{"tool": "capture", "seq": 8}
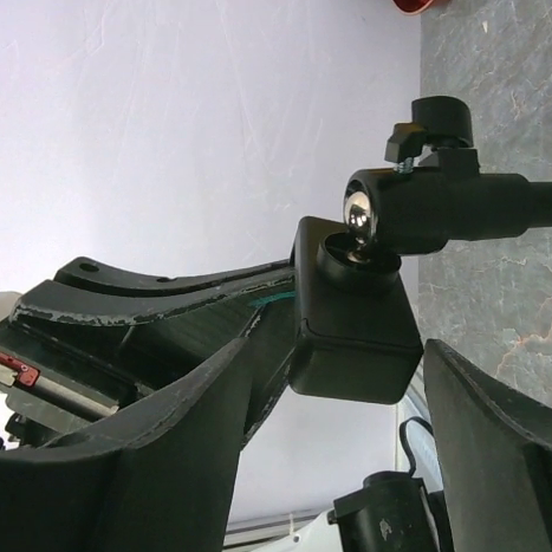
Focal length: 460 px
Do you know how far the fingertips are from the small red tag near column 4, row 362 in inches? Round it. 5
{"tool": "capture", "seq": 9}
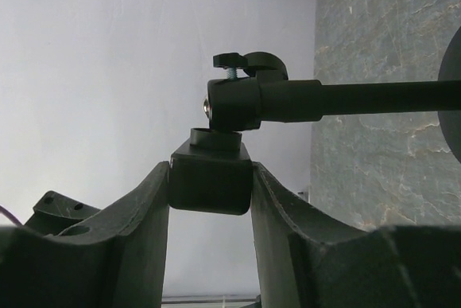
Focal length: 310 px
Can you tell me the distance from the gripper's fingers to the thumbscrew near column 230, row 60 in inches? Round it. 2
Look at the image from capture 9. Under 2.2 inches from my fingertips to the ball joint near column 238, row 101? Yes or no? Yes
